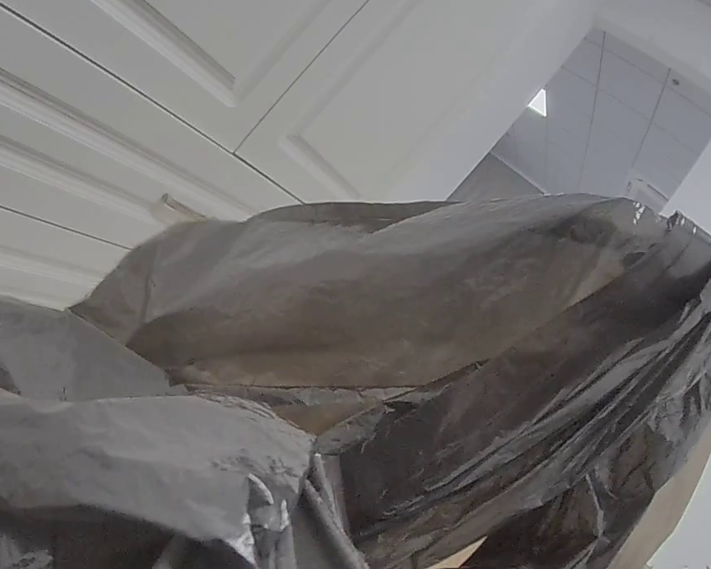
1. Does the spot at [505, 158] appear closer to the camera than the spot at [591, 71] in this picture? Write 1 for yes and 0 for no.
0
2. What's the straight distance from the spot at [601, 122] over to the spot at [505, 158]?
The spot at [601, 122] and the spot at [505, 158] are 2.21 metres apart.
3. Check whether the spot at [246, 156] lies at a greater depth than the spot at [615, 186]. Write 1 for yes and 0 for no.
0
4. Which is nearest the camera out of the spot at [164, 31] and the spot at [471, 33]?
Looking at the spot at [164, 31] and the spot at [471, 33], the camera sits closer to the spot at [164, 31].
5. Is the spot at [601, 122] less than 8 metres from the camera? Write 1 for yes and 0 for no.
1
6. From the spot at [246, 156], how far is the spot at [591, 71]?
A straight line from the spot at [246, 156] to the spot at [591, 71] would be 3.94 metres long.
